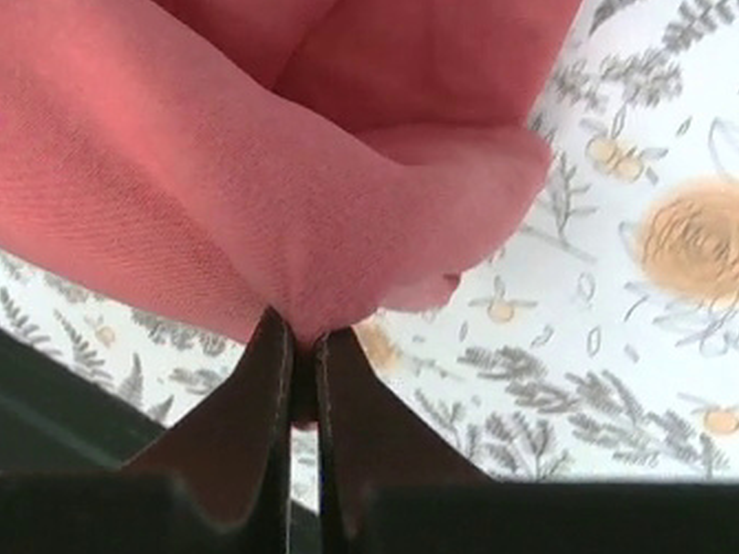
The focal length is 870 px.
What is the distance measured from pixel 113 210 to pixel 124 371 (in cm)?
26.3

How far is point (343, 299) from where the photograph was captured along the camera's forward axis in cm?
15.1

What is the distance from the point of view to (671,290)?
0.985 ft

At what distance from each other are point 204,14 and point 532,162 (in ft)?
0.352

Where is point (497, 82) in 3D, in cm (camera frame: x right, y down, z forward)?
(3.7, -5.7, 25.3)

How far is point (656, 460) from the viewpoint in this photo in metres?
0.350

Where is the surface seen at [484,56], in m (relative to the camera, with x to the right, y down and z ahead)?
(0.033, -0.064, 0.250)

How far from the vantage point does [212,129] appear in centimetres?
15.9

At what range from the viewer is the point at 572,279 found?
1.013ft

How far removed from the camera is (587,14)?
251 mm

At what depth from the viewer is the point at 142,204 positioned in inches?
6.58

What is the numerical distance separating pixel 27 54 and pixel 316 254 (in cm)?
7.5

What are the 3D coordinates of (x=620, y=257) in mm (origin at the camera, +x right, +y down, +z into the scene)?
(84, -7, 298)

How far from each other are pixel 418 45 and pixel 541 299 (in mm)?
110

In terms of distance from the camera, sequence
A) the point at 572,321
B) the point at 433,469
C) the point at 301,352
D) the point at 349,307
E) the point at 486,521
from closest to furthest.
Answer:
the point at 486,521
the point at 433,469
the point at 301,352
the point at 349,307
the point at 572,321

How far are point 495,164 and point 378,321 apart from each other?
0.130 metres

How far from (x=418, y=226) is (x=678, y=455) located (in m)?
0.220

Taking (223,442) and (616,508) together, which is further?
(223,442)

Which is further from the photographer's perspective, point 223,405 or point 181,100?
point 181,100

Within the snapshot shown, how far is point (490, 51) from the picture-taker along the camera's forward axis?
0.248 metres

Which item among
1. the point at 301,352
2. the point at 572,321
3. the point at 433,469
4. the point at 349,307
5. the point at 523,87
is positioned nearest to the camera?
the point at 433,469

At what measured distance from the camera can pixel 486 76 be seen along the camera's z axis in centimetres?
25.3

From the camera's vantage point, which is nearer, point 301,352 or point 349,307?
point 301,352
